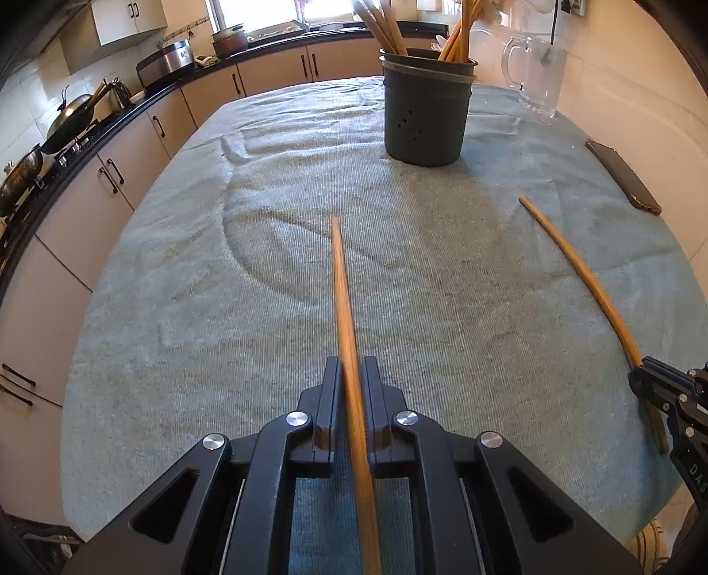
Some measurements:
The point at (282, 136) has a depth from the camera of 27 cm.
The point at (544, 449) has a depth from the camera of 9 cm.
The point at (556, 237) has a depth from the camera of 16 cm.
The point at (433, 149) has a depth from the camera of 20 cm.
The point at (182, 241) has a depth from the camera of 19 cm.
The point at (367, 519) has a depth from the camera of 8 cm.
